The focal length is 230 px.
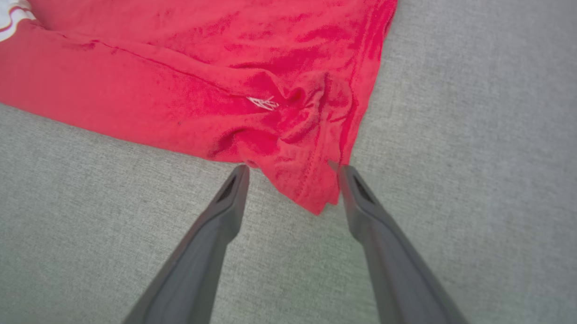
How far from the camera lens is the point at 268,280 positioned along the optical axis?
0.14 metres

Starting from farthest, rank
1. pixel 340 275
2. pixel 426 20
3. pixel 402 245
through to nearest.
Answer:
pixel 426 20
pixel 340 275
pixel 402 245

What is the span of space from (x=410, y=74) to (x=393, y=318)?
158 millimetres

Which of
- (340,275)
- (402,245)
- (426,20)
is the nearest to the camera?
(402,245)

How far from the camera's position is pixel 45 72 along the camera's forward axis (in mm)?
172

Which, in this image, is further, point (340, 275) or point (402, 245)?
point (340, 275)

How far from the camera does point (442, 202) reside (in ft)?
0.47

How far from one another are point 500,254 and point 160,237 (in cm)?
21.8

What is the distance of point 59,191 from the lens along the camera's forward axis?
0.16m

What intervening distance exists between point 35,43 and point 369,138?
0.27 metres

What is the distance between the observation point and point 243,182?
0.10 metres

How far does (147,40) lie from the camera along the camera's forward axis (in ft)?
0.57

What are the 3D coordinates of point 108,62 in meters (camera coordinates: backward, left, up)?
(-0.169, 0.136, 0.075)

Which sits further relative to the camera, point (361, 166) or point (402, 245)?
point (361, 166)

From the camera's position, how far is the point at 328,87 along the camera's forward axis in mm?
149

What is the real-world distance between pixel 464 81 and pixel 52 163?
309 millimetres

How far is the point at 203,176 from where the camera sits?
0.506 feet

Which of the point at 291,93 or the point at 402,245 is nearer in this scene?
the point at 402,245

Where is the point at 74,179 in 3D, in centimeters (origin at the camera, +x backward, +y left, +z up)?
(-16.3, 15.5, -1.3)

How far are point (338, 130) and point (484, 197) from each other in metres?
0.10

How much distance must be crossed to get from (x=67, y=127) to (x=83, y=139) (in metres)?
0.02

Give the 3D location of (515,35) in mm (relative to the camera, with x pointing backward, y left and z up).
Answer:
(-170, -181, 100)

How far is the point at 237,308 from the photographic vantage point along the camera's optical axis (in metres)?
0.14
